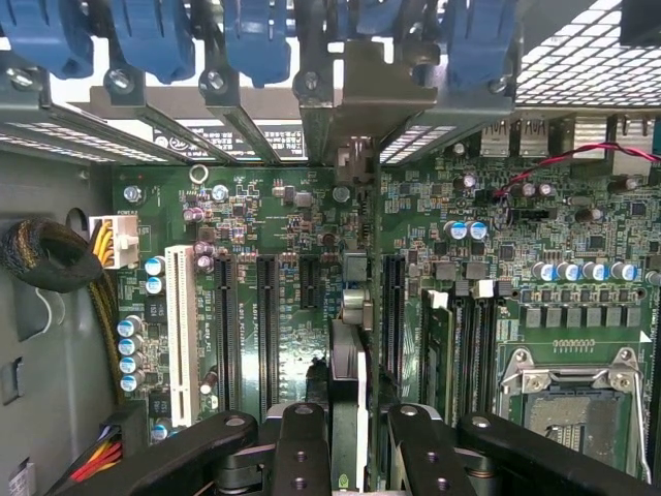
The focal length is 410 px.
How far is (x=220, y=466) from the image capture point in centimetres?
9.0

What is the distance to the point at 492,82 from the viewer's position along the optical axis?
0.283 feet

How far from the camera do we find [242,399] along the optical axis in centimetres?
20.3

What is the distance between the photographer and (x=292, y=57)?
0.283 ft

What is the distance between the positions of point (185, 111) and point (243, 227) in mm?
103

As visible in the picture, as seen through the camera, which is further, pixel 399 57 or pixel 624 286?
pixel 624 286

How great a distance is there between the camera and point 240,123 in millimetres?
107

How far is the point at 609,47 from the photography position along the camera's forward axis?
102 millimetres

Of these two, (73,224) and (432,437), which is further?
(73,224)

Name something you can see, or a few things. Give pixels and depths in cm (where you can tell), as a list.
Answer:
- gpu (348, 342)
- green board (278, 217): 19.7 cm

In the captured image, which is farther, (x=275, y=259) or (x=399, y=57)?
(x=275, y=259)

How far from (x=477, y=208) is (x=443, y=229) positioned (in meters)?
0.020

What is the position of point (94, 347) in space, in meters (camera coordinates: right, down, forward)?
(-0.111, 0.045, 0.190)

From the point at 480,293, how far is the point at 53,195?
7.35 inches

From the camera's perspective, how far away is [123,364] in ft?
0.636

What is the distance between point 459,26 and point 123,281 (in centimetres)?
18.4

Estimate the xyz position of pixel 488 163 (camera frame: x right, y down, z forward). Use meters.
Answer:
(0.077, -0.043, 0.196)

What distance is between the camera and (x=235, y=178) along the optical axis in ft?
0.640
